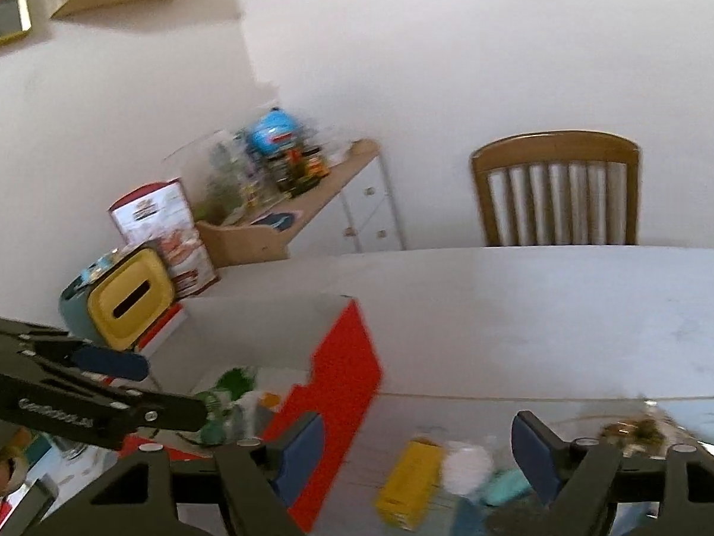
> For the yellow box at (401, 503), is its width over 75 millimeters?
No
